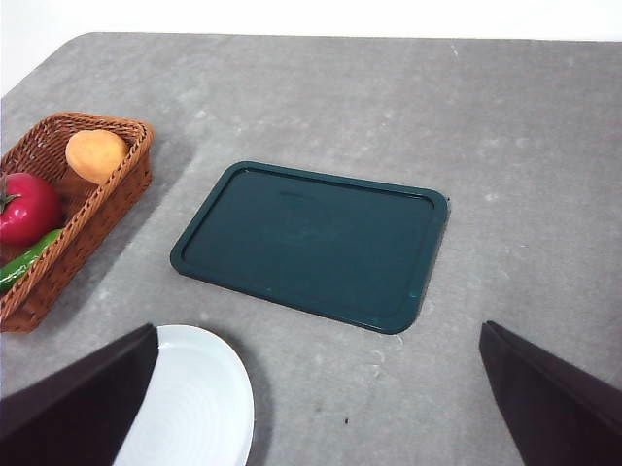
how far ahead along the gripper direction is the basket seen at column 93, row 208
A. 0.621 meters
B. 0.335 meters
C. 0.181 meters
B

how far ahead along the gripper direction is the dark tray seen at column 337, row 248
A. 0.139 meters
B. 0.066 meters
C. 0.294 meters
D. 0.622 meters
C

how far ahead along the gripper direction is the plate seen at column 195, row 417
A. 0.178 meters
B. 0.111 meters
A

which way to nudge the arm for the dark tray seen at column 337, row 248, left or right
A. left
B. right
B

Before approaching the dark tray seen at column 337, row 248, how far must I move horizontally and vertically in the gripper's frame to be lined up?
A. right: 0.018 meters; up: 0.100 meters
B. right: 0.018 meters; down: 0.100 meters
B

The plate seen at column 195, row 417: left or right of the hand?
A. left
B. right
A

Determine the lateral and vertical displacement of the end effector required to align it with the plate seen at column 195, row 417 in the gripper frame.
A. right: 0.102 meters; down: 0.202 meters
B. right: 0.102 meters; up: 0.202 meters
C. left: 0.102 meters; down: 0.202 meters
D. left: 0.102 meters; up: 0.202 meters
C

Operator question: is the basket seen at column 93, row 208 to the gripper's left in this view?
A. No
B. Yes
B

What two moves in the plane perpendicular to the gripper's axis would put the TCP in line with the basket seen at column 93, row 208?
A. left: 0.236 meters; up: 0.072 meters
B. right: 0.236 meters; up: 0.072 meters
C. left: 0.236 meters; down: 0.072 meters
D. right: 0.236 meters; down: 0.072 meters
C

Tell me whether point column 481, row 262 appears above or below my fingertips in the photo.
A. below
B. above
B

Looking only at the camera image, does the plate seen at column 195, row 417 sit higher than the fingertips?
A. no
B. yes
A

